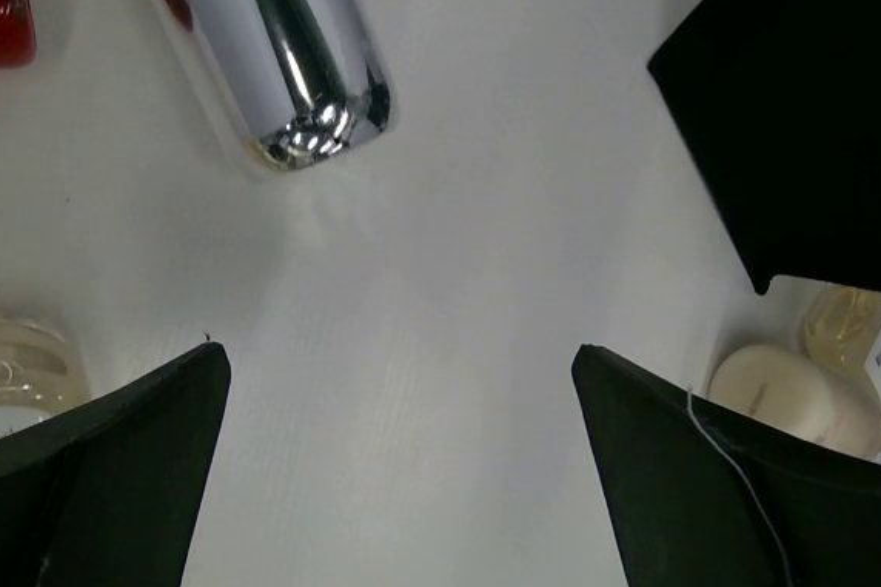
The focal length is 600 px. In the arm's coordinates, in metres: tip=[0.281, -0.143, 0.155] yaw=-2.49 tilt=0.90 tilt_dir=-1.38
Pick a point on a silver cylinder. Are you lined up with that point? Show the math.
Silver cylinder: at (287, 34)
Where the gripper would land if it went straight down: (250, 301)
Offset right in the picture ≈ -0.002 m
Offset up in the picture ≈ 0.102 m
Picture right, in the arm's axes = (cos(yaw), sin(yaw)) = (cos(-2.49), sin(-2.49)) = (-0.795, -0.606)
Picture up, in the arm's axes = (-sin(yaw), cos(yaw)) = (0.606, -0.795)
Move = offset right × picture right + offset up × picture up = -0.002 × (-0.795, -0.606) + 0.102 × (0.606, -0.795) = (0.063, -0.080) m
Target = tip + move = (0.281, -0.143) + (0.063, -0.080) = (0.344, -0.223) m
Distance to move = √(0.063² + (-0.080)²) = 0.102 m
Lined up (within 0.02 m)? 0.102 ≥ 0.02, so no
